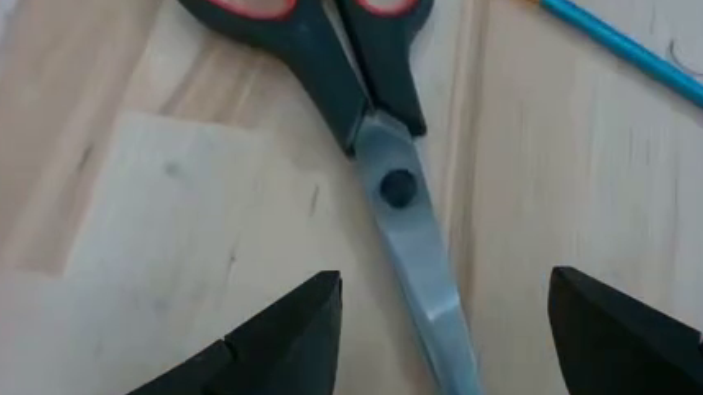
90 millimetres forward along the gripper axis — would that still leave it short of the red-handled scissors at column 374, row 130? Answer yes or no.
No.
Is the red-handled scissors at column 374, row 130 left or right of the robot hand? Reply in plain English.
To line up with the red-handled scissors at column 374, row 130, the gripper must shift left.
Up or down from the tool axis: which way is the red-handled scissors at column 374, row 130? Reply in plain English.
For pointing at the red-handled scissors at column 374, row 130, the required vertical shift in the gripper's own frame is up.
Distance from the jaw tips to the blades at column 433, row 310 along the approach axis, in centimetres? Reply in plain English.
Along the tool axis, the blades at column 433, row 310 sits beyond the tool tip by 1.9 centimetres.
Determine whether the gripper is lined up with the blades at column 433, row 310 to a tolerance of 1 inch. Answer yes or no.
Yes.
